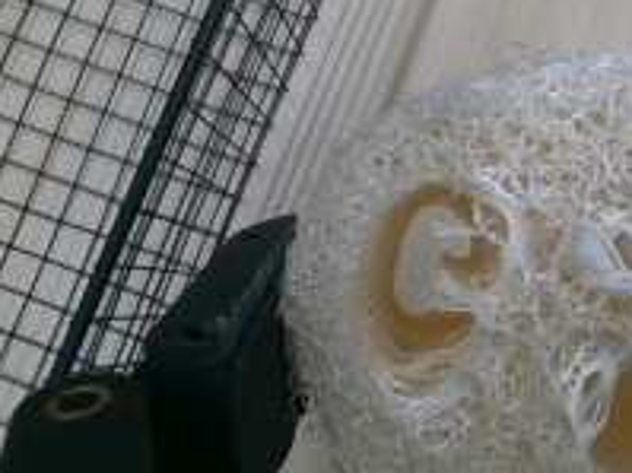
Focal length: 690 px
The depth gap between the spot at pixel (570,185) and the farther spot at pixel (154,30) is 19 cm.
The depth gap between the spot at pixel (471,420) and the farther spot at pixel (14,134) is 19 cm.
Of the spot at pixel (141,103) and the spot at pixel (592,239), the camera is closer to the spot at pixel (592,239).
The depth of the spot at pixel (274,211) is 23 cm.
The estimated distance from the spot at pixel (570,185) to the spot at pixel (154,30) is 21 cm.
